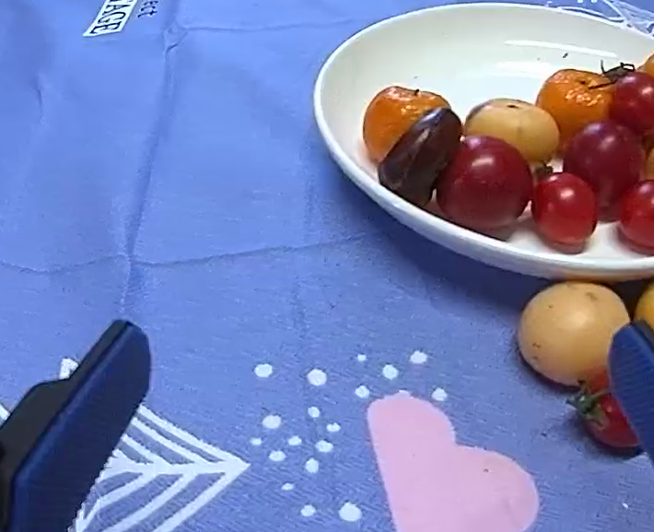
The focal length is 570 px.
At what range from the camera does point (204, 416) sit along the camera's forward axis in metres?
0.20

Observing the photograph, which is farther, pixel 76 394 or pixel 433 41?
pixel 433 41

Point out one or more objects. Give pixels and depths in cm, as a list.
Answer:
- red tomato [604, 417]: 16.4 cm
- white oval plate [469, 38]: 34.9 cm

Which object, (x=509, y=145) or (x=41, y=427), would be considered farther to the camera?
(x=509, y=145)

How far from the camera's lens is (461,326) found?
21.7cm

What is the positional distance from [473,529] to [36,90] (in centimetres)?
38.2

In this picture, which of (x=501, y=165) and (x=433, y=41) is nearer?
(x=501, y=165)

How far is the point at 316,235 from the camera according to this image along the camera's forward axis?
0.842 feet

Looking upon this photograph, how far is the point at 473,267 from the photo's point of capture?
0.779 feet

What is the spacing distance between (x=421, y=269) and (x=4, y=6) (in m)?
0.55

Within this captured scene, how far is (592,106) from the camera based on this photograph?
0.25 metres

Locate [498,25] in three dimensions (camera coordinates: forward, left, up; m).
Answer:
(0.352, -0.118, 0.164)

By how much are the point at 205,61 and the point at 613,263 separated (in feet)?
1.01

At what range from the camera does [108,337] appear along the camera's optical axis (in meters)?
0.10

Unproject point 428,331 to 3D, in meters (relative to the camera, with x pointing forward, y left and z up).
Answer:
(0.216, -0.039, -0.026)

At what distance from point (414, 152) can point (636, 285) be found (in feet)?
0.35

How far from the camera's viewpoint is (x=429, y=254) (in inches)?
9.63

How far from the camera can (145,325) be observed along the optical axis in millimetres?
223
